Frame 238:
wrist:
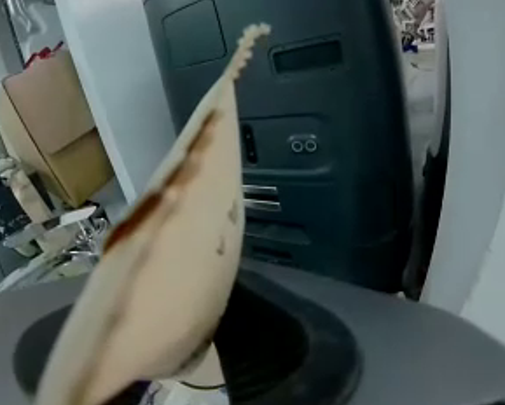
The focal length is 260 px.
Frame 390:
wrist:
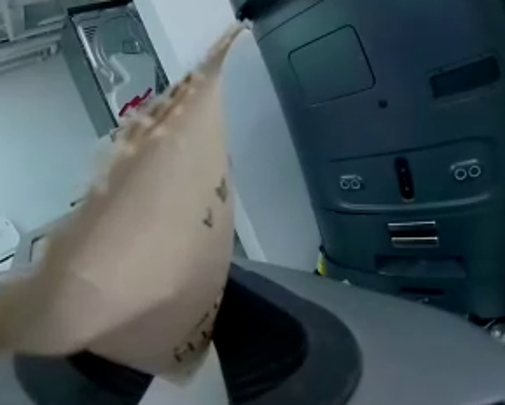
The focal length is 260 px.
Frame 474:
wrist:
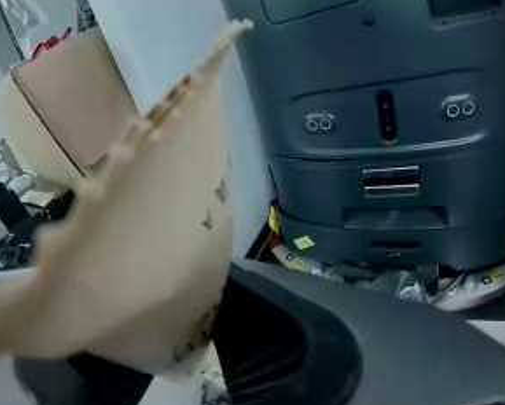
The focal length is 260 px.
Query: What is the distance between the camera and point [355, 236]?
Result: 62.0 centimeters
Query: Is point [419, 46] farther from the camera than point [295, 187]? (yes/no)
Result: no
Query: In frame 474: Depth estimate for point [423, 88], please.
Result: 36.0 centimeters
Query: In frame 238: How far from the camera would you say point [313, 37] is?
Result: 37.6 centimeters
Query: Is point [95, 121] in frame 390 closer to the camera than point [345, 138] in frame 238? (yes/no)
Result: no
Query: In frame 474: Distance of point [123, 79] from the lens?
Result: 51.3 centimeters
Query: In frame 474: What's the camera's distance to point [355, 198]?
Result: 54.8 centimeters
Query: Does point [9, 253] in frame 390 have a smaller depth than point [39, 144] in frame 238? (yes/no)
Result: no
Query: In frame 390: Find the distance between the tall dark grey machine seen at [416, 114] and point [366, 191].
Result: 19.9 centimeters
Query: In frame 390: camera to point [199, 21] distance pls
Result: 62.7 centimeters
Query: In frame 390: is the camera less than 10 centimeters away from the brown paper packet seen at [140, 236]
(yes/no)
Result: yes
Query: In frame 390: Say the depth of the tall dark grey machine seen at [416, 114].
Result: 42.7 centimeters
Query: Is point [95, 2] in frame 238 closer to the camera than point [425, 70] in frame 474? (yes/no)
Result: no
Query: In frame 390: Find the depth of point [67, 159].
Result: 247.4 centimeters
